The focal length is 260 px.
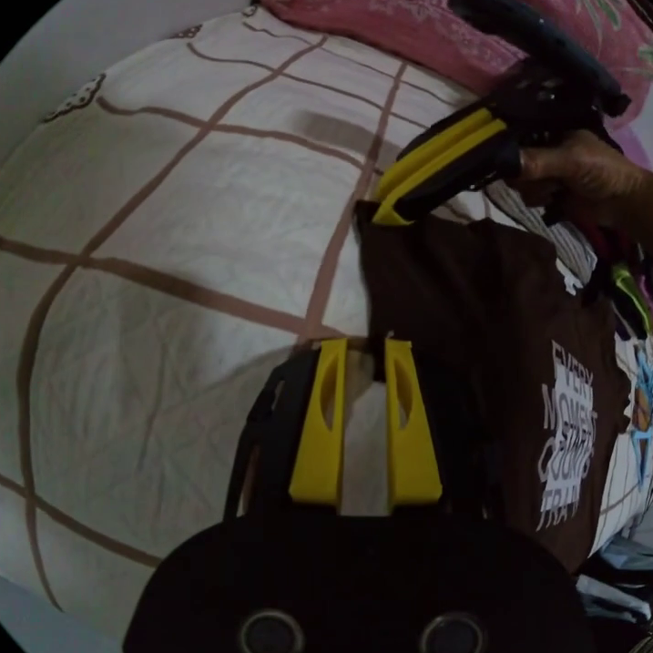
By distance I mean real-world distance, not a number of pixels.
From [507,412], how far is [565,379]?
17.3cm

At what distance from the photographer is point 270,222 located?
222 millimetres

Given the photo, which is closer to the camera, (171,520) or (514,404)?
(171,520)

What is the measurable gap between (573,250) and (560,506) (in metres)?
0.464

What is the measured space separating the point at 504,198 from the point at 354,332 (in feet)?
1.194

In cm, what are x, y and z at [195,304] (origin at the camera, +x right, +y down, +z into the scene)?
(-10.0, -1.8, 18.4)

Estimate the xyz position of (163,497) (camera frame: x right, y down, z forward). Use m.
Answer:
(-0.123, 0.120, 0.141)

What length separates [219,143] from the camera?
0.780 ft

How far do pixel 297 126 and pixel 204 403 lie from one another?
33.0 centimetres

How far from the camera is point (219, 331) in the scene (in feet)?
0.604

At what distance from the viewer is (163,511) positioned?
138mm

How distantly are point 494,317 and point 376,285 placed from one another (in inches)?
5.97

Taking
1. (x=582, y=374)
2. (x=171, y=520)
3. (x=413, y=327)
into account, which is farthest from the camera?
(x=582, y=374)

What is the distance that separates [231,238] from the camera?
0.208 meters

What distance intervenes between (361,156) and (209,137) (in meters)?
0.184

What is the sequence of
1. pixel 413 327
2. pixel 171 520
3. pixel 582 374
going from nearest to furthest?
pixel 171 520
pixel 413 327
pixel 582 374

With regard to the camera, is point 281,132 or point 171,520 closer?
point 171,520

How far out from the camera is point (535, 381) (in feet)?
0.831

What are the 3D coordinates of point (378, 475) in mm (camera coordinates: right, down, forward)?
(40, 120, 183)

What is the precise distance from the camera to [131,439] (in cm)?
14.6

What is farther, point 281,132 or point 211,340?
point 281,132

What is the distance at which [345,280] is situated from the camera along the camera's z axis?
22.4 cm

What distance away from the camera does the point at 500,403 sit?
0.748 feet
